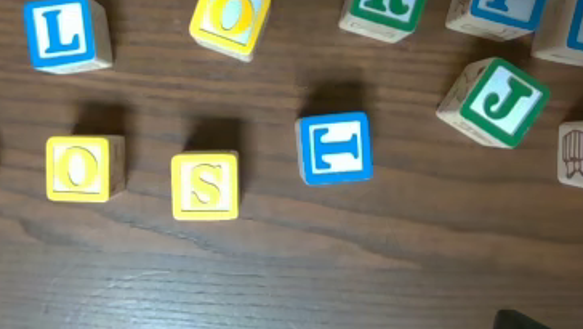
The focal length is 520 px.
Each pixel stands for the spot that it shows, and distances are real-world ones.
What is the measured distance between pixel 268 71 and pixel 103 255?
5.07 inches

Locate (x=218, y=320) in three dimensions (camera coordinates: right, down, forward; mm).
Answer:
(-39, 82, 271)

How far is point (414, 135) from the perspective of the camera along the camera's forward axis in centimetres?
27.0

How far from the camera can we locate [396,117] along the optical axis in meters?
0.268

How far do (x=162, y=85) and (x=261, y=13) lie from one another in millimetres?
65

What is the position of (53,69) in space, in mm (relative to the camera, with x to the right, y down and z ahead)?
(-112, -45, 233)

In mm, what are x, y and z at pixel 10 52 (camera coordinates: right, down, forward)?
(-144, -58, 253)

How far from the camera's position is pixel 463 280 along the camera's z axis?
0.277 m

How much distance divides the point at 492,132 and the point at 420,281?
8.5cm

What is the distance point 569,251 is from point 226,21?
0.205 meters

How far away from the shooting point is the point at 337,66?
26.4 cm

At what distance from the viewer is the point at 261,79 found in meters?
0.262

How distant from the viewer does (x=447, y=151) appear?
0.890 ft

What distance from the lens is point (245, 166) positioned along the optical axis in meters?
0.265

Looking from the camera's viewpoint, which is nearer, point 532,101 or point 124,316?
point 532,101

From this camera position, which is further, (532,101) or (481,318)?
(481,318)

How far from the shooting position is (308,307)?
27.3 cm

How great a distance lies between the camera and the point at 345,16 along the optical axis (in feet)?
0.799

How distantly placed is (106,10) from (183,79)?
0.052 m

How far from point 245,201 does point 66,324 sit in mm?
119

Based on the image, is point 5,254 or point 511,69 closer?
point 511,69
